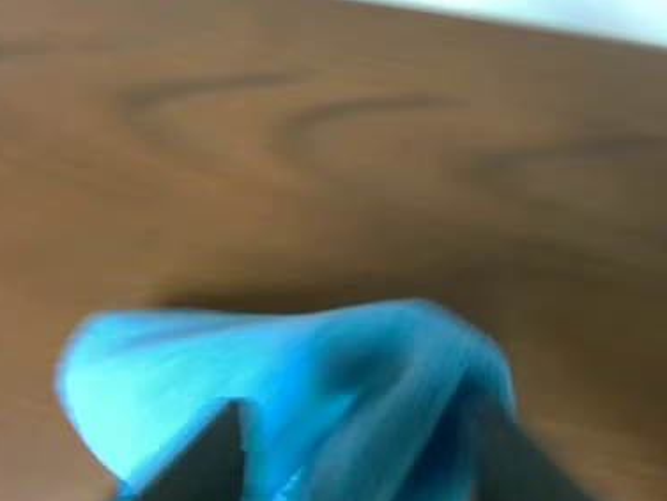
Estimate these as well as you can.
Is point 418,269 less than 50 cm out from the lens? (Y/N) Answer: Y
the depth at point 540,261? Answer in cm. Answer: Looking through the camera, point 540,261 is about 28.2 cm away.
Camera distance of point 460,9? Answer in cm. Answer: From the lens, point 460,9 is about 34.0 cm away.
